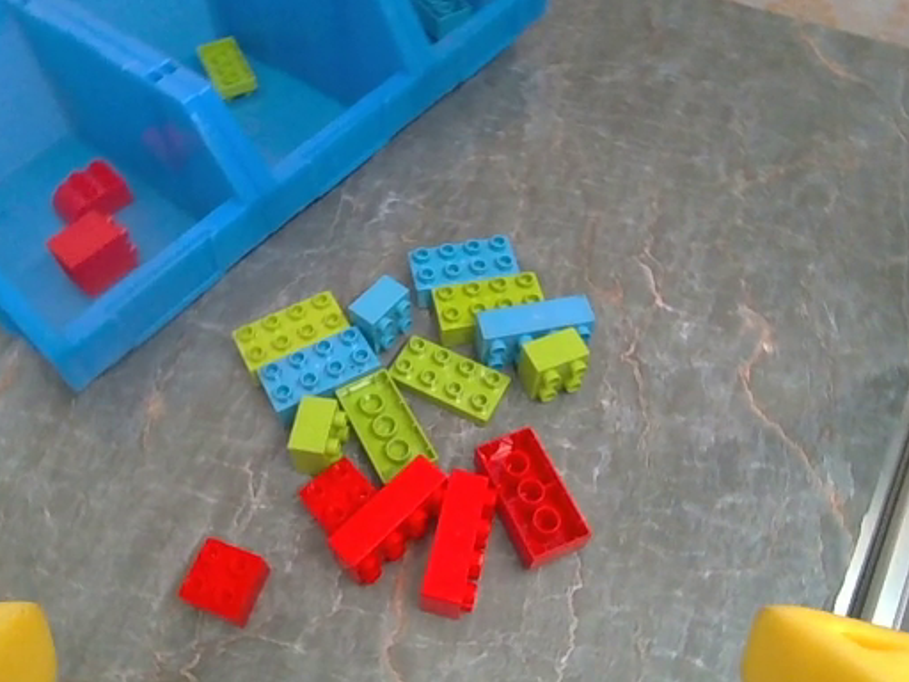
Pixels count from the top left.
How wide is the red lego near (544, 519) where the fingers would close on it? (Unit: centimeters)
3.5 cm
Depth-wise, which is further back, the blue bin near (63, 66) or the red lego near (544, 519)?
The blue bin is the more distant one.
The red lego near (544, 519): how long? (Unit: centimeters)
Probably 6.6 cm.
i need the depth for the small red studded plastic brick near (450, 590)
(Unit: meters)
About 0.313 m from the camera.
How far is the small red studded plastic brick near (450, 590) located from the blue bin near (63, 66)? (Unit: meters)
Around 0.417 m.
